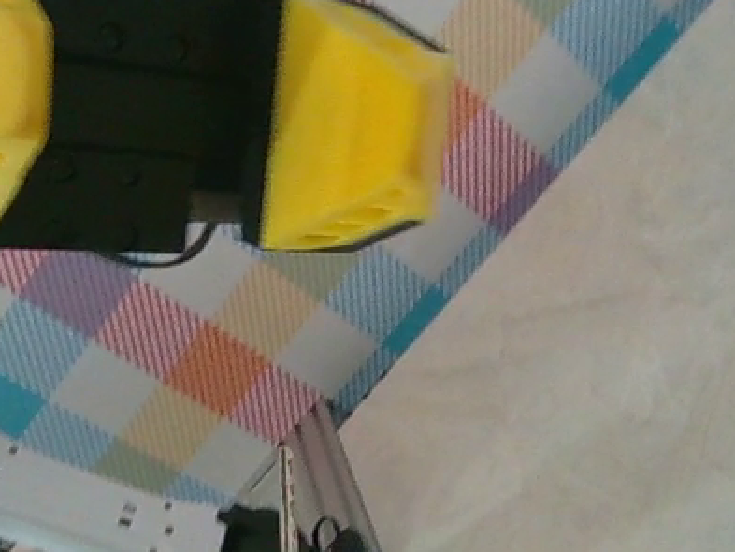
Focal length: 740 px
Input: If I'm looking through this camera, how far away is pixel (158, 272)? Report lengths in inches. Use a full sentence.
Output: From the look of it, pixel (158, 272) is 28.8 in from the camera.
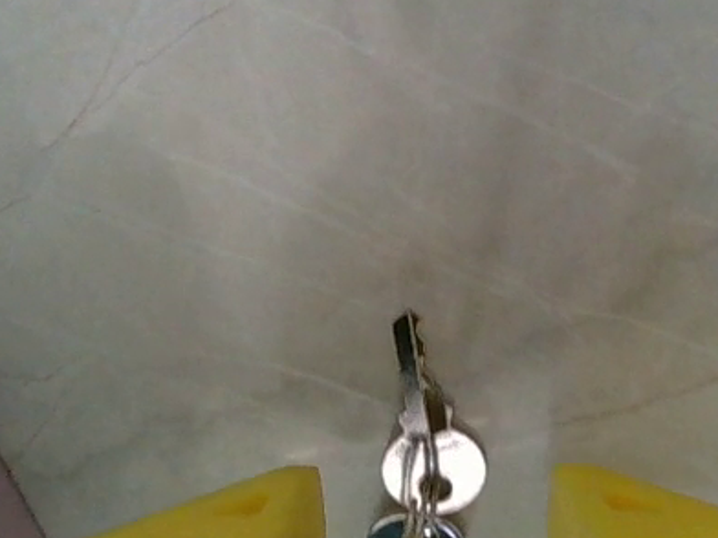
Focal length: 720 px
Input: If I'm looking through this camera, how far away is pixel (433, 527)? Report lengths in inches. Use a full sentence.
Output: From the look of it, pixel (433, 527) is 4.1 in from the camera.
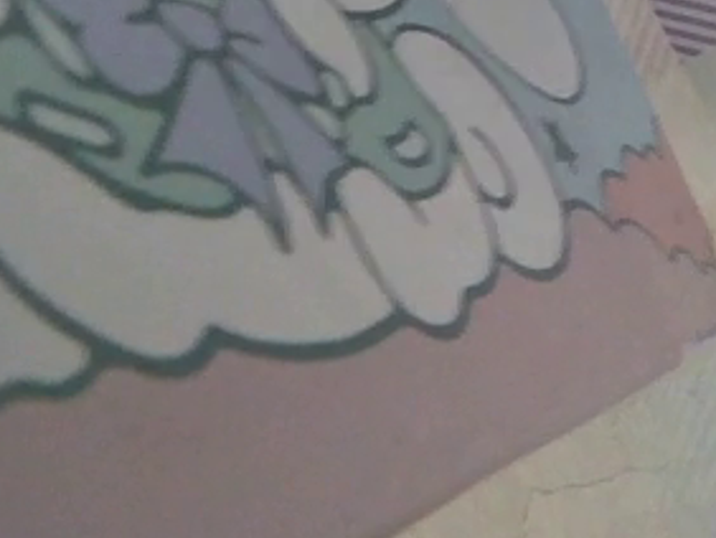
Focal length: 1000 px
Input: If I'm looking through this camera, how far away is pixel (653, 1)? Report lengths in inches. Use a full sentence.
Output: From the look of it, pixel (653, 1) is 24.9 in from the camera.
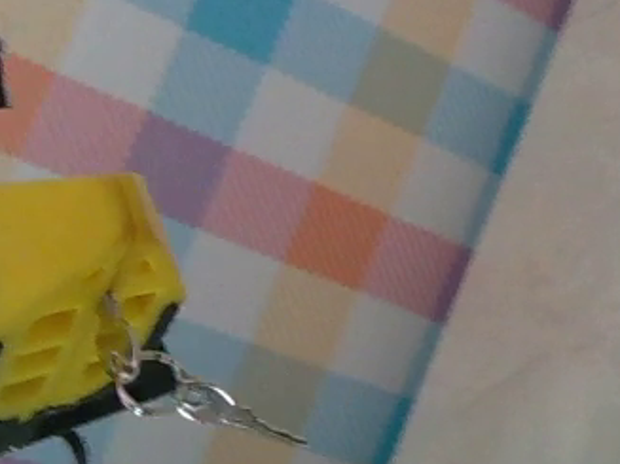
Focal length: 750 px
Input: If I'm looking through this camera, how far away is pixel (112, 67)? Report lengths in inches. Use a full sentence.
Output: From the look of it, pixel (112, 67) is 28.4 in from the camera.
